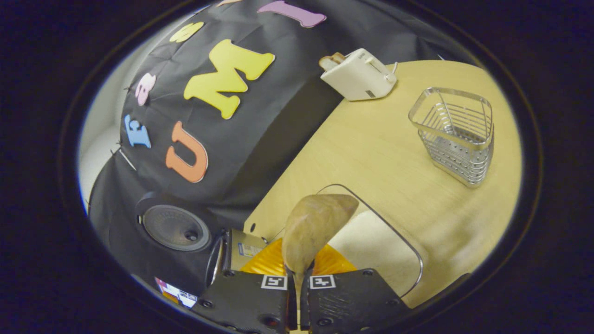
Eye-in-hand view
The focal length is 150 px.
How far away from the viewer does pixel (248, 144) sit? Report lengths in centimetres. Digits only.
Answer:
62.9
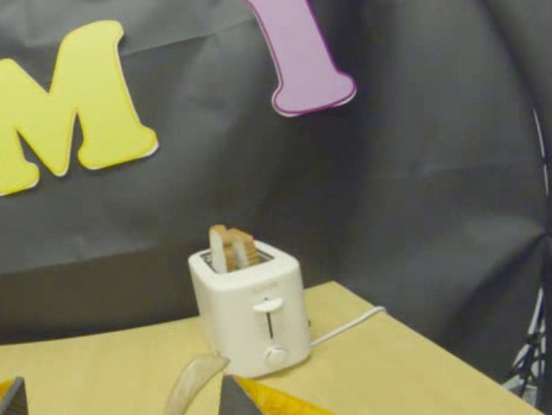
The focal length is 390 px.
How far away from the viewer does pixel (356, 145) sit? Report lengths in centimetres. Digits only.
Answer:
68.6
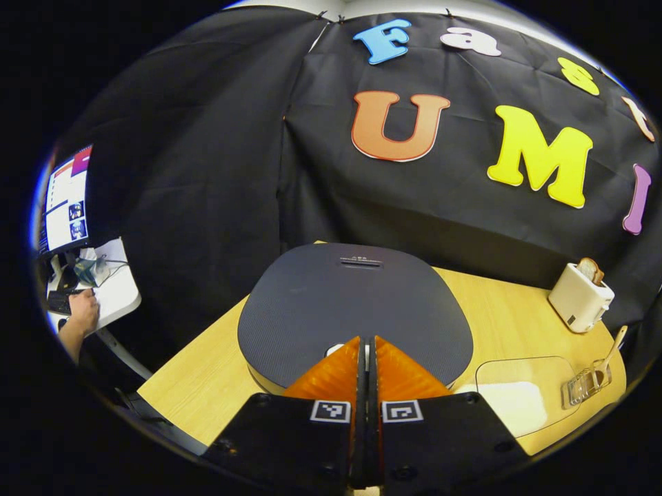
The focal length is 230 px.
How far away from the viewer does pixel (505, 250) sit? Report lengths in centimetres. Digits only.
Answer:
48.5
